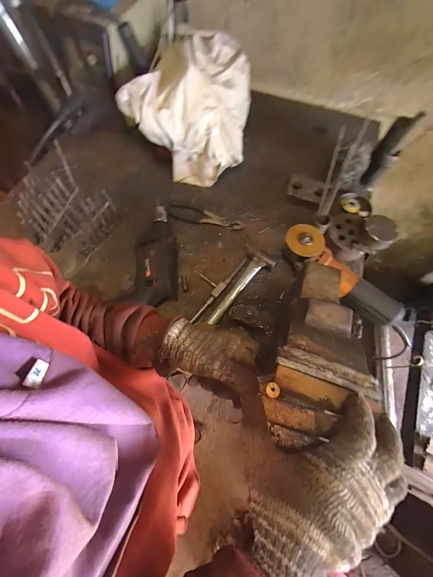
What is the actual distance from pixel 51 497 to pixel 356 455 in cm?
23.0

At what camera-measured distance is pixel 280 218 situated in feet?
1.982

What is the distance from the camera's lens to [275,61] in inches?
27.92

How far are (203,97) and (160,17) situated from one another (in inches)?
7.85

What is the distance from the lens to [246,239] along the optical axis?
58.9cm

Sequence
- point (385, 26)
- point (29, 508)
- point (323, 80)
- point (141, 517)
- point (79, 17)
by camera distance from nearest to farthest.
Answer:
point (29, 508), point (141, 517), point (79, 17), point (385, 26), point (323, 80)

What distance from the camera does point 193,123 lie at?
526 millimetres

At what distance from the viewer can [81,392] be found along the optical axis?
0.593 feet

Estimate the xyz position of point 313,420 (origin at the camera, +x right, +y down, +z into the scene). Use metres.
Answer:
(0.107, 0.146, 0.260)

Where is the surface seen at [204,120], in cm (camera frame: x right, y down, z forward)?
(-2.6, -37.6, 52.6)

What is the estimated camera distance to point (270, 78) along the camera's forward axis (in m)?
0.755

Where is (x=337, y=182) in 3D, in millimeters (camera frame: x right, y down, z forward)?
(238, -209, 465)

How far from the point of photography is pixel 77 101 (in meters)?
0.576

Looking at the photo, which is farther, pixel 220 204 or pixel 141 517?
pixel 220 204

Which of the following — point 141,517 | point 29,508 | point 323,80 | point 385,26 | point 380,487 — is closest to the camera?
point 29,508

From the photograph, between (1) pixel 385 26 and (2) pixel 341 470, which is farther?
(1) pixel 385 26

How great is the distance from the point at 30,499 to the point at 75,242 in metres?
0.540

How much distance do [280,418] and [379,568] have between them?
4.303 feet

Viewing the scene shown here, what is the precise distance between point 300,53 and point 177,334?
0.847 meters

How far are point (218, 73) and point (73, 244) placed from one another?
52.5 cm

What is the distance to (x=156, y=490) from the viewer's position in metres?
0.301

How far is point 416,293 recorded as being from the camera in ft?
3.855
